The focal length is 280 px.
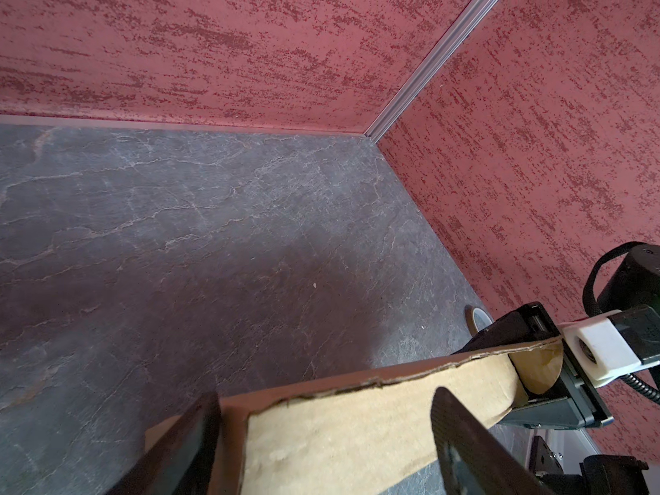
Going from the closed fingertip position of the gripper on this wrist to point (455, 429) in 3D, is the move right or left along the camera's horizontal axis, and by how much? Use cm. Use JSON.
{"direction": "right", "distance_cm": 3.7}

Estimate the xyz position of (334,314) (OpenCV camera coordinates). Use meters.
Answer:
(0.006, 0.092, 0.409)

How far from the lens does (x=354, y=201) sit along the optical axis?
0.58m

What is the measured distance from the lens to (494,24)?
2.013 ft

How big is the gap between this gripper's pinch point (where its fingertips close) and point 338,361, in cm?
29.6

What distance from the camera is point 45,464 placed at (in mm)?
192

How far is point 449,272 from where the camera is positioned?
676 millimetres

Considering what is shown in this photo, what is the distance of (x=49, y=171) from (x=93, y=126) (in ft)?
0.27

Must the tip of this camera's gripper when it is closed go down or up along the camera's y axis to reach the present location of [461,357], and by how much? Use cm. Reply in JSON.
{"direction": "down", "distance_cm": 2.8}

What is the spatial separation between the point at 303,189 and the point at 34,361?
1.279ft

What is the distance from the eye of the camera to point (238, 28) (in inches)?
14.14

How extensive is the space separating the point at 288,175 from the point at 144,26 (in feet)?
0.85

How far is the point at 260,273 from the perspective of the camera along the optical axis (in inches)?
14.54

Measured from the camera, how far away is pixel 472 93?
0.67m

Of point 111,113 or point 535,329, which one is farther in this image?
point 111,113

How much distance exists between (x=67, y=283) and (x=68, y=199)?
0.09 m

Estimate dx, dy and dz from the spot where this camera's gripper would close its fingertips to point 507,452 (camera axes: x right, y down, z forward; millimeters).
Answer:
(44, -5, -28)

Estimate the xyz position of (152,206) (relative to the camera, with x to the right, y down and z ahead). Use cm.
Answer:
(-21.0, -4.5, 32.6)

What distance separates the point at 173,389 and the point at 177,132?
323mm

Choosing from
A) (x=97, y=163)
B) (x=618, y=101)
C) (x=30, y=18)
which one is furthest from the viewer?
(x=618, y=101)

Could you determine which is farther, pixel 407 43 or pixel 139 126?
pixel 407 43

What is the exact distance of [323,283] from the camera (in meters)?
0.43

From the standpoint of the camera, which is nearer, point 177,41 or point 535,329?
point 535,329

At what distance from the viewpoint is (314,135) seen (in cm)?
61.5

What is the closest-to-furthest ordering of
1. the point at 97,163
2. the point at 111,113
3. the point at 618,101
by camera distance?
the point at 97,163 < the point at 111,113 < the point at 618,101

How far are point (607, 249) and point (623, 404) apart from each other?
332 mm

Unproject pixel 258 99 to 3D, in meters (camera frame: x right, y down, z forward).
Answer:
(-0.124, -0.241, 0.481)
